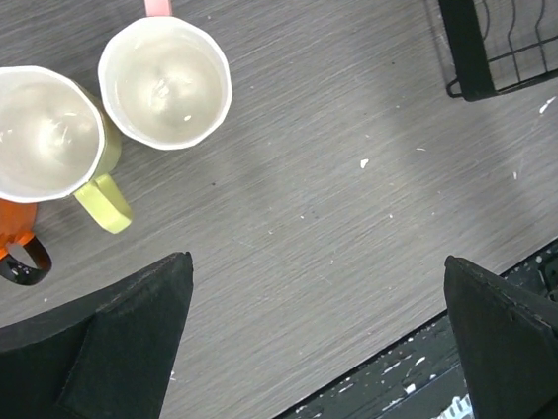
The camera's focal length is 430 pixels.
Suppose the photo fades out column by column, beginning on the left. Is the yellow mug gone before the middle of the picture? -> yes
If this photo were cut into a left photo and a right photo, which one, left or right, would the yellow mug mostly be missing from? -> right
